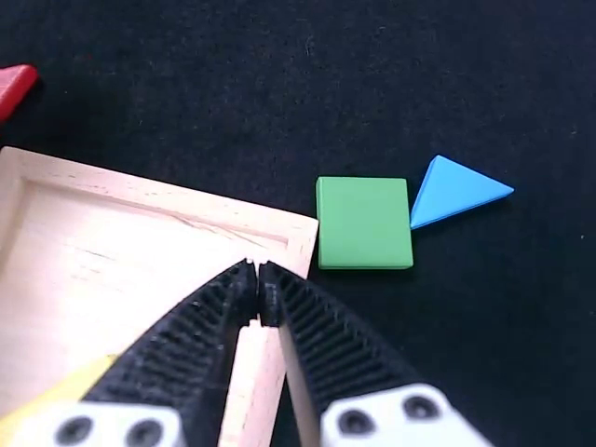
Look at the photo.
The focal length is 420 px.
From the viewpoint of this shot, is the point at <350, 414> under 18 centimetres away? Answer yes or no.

Yes

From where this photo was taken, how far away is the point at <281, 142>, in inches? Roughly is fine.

7

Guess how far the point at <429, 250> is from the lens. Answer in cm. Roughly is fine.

17

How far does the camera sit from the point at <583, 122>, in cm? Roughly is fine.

19

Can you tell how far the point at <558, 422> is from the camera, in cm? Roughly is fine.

16

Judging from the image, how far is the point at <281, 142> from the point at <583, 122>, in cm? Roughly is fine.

14

